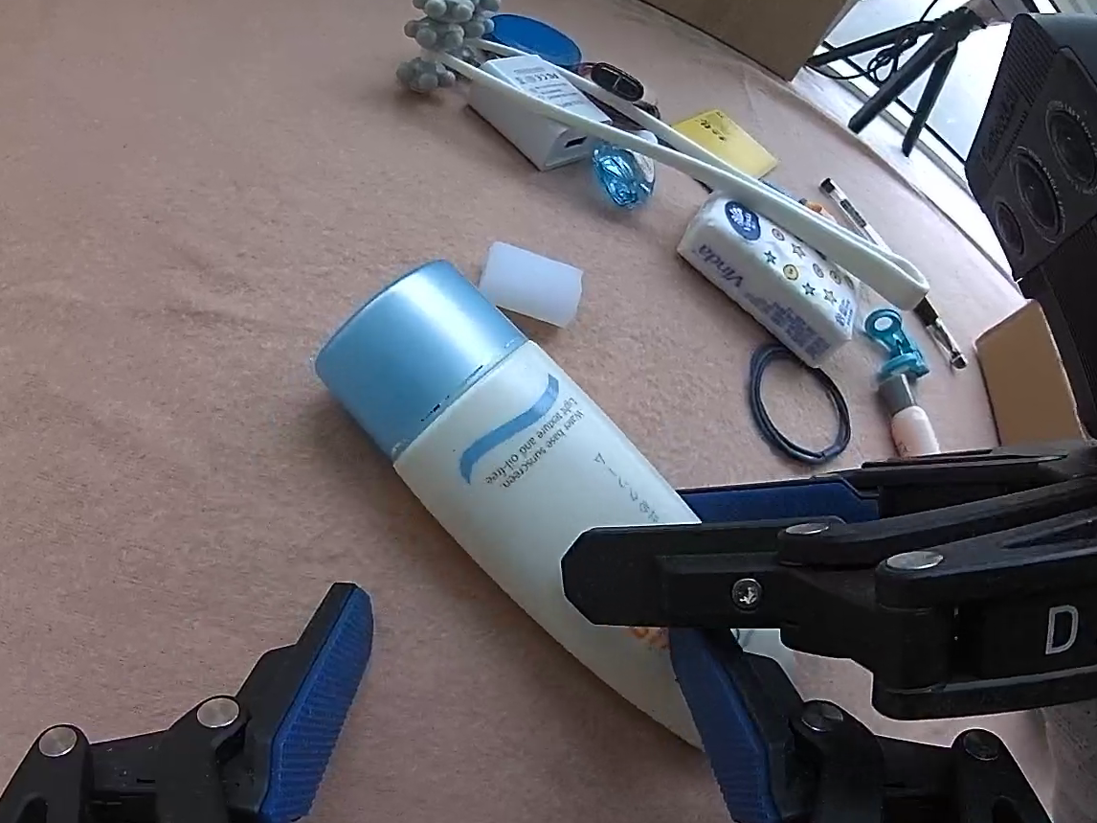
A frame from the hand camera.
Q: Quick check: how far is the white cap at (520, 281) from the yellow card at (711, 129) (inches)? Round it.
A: 8 in
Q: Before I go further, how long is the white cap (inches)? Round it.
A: 1 in
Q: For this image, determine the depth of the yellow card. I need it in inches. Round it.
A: 11 in
